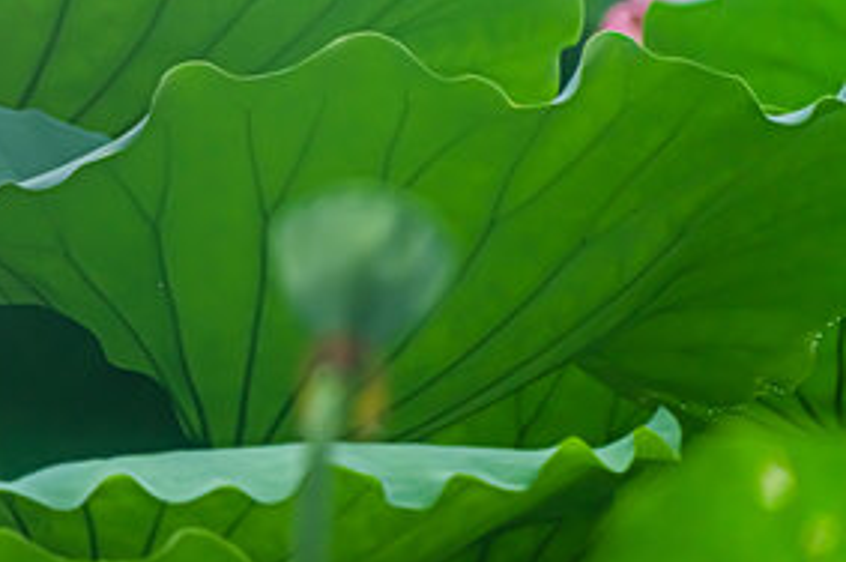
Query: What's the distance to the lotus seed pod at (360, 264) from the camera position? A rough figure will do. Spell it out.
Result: Four feet.
